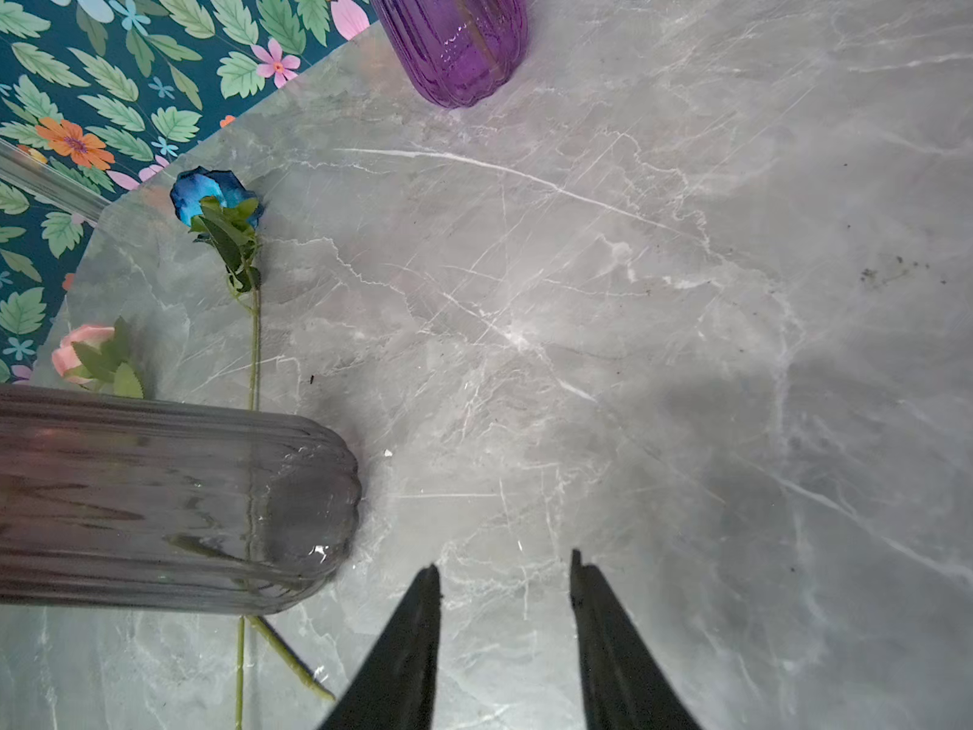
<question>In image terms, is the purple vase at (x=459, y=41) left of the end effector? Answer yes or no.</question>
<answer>Yes</answer>
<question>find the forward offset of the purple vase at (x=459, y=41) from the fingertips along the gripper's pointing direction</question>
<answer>Around 30.8 cm</answer>
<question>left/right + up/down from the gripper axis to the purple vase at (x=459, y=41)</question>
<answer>2.9 cm to the left; 14.3 cm up</answer>
